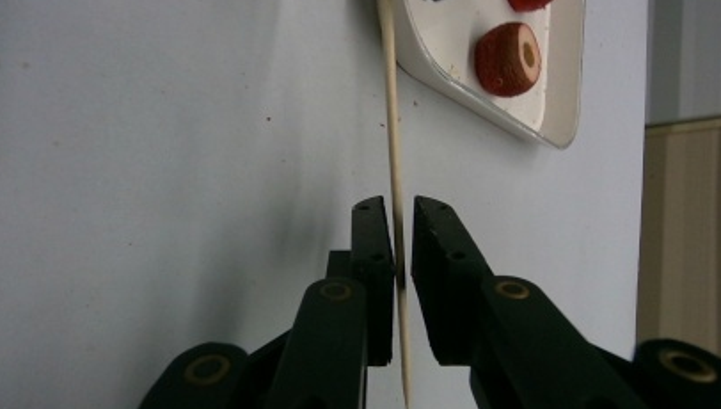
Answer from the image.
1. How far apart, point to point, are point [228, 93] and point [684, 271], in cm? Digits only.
141.0
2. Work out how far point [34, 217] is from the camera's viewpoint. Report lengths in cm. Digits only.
7.4
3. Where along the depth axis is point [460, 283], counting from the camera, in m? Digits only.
0.071
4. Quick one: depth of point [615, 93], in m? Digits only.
0.323
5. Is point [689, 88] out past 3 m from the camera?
no
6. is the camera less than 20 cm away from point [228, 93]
yes
